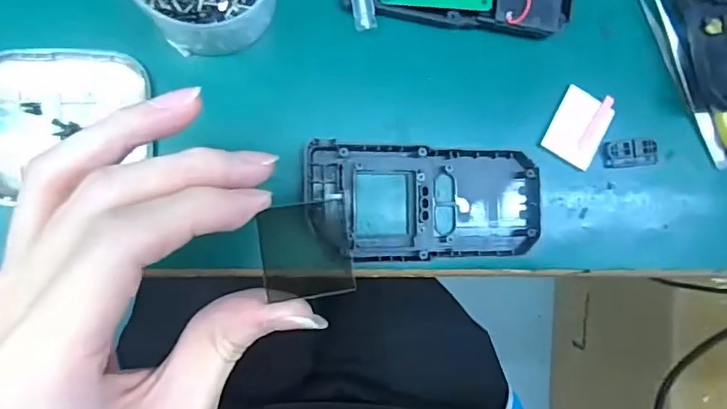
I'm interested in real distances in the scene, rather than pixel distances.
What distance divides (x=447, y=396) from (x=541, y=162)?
269 mm

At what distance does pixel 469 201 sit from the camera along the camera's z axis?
28.1cm

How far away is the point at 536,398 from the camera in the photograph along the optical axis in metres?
1.064

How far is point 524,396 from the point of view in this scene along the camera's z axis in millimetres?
1065

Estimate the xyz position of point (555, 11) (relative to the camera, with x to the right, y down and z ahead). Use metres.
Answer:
(0.098, -0.098, 0.277)

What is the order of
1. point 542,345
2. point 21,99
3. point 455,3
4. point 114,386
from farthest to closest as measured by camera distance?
point 542,345, point 455,3, point 21,99, point 114,386

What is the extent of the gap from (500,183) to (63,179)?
0.662 feet

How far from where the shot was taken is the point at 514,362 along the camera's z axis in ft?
3.513

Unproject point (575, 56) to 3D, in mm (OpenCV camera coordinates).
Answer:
(112, -78, 288)

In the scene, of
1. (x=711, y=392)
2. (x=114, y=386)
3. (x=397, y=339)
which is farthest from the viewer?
(x=711, y=392)

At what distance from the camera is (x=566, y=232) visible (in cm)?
28.9

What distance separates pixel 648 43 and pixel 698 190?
8.6 cm

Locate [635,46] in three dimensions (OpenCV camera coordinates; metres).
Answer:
(0.148, -0.086, 0.296)

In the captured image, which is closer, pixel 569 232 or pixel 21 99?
pixel 21 99

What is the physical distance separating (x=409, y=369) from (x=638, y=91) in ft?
0.974

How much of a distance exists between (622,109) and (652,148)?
0.089 ft

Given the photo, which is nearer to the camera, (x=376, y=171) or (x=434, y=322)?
(x=376, y=171)

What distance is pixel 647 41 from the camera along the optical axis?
0.298 meters

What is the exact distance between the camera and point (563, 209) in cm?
29.0

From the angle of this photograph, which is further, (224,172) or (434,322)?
(434,322)

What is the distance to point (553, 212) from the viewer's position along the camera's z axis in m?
0.289

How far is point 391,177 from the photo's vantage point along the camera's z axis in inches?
10.82

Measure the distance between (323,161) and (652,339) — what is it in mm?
699
